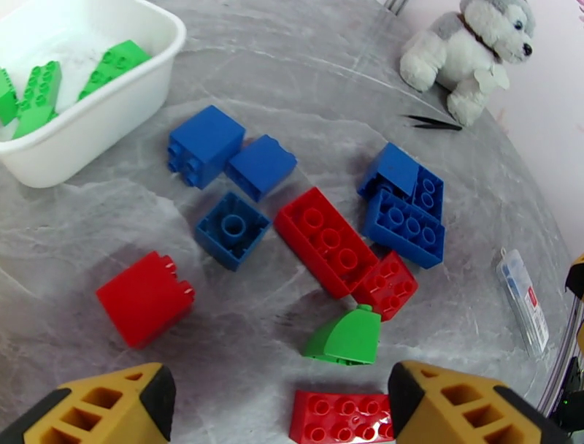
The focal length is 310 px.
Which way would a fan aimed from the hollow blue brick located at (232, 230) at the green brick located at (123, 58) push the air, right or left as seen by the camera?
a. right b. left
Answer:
b. left
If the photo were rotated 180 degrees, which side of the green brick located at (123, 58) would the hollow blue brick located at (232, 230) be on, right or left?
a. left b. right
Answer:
a. left
